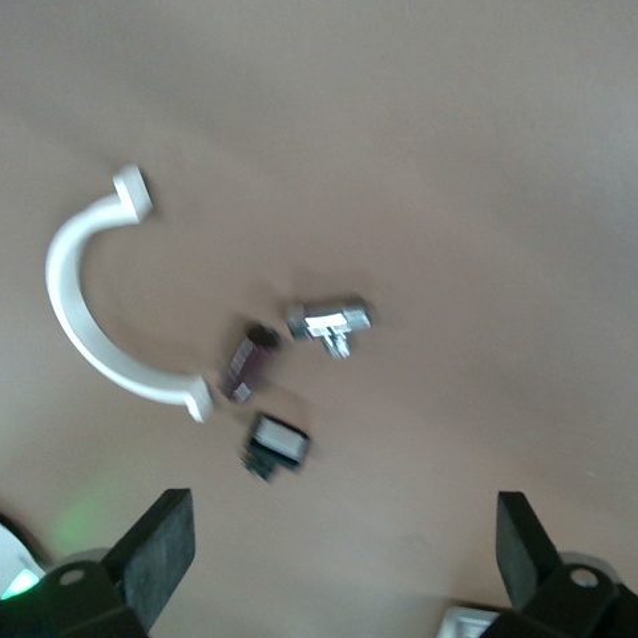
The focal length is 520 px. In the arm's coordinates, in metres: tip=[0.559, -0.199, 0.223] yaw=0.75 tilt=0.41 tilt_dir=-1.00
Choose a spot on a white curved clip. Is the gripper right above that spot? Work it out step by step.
White curved clip: pixel (121, 209)
Going straight down, the gripper lands at: (385, 260)
Offset right in the picture: about -0.174 m
Offset up in the picture: about 0.043 m
Picture right, in the arm's axes = (cos(yaw), sin(yaw)) = (cos(0.75), sin(0.75)) = (0.732, 0.682)
Picture up, in the arm's axes = (-sin(yaw), cos(yaw)) = (-0.682, 0.732)
Move = offset right * picture right + offset up * picture up = -0.174 * (0.732, 0.682) + 0.043 * (-0.682, 0.732) = (-0.157, -0.087) m
Target = tip + move = (0.559, -0.199) + (-0.157, -0.087) = (0.402, -0.286) m
Length of the move = sqrt((-0.157)^2 + (-0.087)^2) = 0.179 m
Lined up (within 0.02 m)? 0.179 >= 0.02, so no
